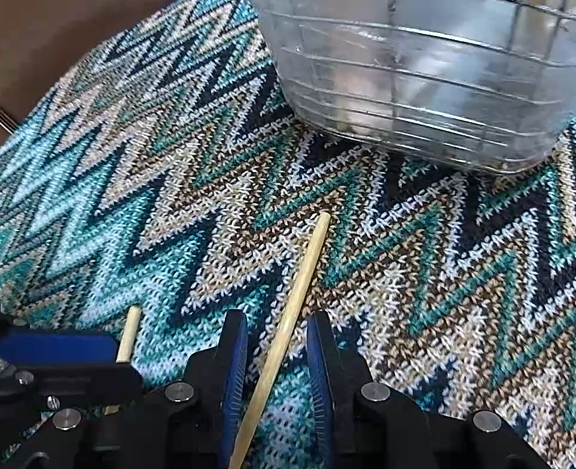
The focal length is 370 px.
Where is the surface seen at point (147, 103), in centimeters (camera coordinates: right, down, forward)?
(-8.9, -8.3, 21.3)

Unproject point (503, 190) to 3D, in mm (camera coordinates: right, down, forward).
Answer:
(98, -20, 147)

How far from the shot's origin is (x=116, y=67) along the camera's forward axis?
9.60 inches

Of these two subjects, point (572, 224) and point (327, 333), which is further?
point (572, 224)

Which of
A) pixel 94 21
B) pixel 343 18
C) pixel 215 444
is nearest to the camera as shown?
pixel 215 444

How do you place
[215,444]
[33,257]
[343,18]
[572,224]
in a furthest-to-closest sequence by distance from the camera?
[33,257] > [572,224] > [343,18] > [215,444]

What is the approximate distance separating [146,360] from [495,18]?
0.601 feet

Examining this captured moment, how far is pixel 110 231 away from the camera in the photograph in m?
0.181

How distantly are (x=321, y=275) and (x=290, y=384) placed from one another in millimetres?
45

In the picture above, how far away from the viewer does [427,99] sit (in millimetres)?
124

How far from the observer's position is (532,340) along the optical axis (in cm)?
11.9

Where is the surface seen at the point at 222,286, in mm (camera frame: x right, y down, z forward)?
(-28, 22, 156)

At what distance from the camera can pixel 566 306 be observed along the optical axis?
0.395 ft

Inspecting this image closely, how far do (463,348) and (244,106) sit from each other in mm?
162

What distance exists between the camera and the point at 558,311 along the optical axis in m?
0.121

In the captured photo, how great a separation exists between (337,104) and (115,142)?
0.138 meters

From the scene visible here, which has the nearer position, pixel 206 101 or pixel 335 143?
pixel 335 143

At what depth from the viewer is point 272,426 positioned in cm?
12.8

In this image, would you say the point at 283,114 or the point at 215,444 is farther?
the point at 283,114

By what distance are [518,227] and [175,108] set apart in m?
0.196

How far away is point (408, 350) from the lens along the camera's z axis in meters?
0.131

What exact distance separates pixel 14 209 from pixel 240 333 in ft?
0.683

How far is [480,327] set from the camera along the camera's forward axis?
12.7 cm
